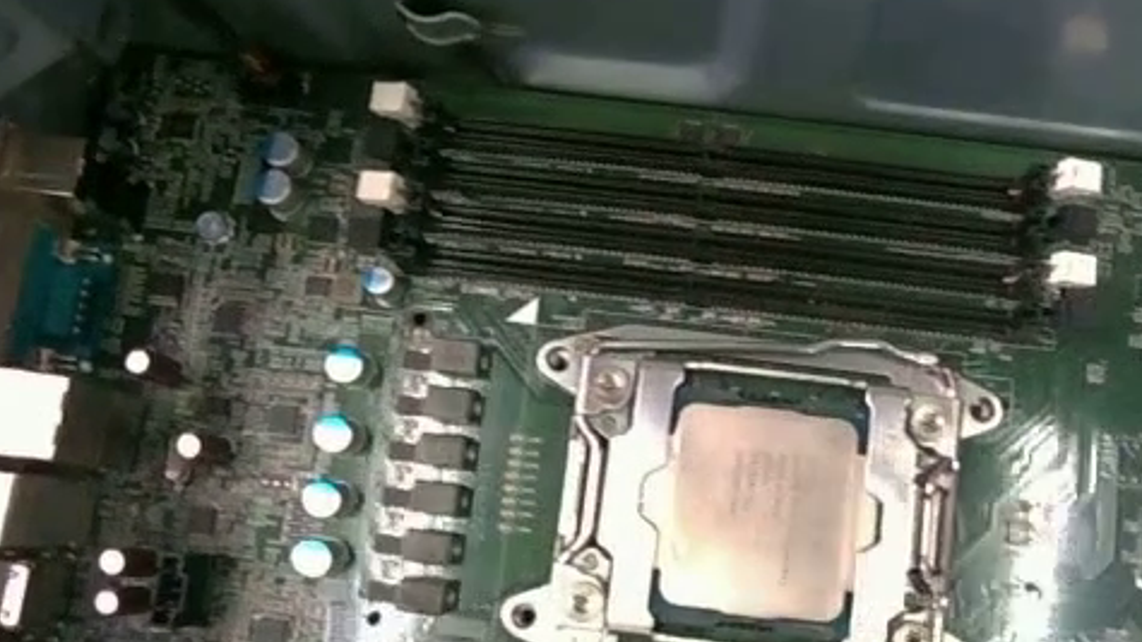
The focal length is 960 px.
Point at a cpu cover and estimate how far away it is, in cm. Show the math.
Position in the image: (609, 441)
Edge pixels: (564, 502), (952, 531)
Size in pixels = sqrt((952 - 564)^2 + (531 - 502)^2) = 389 px
True size ≈ 8.2 cm
Depth = focal length * true size / size in pixels = 960 * 8.2 / 389 = 20.2 cm
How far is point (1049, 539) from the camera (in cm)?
20.7
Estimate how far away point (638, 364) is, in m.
0.206
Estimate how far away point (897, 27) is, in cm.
18.3
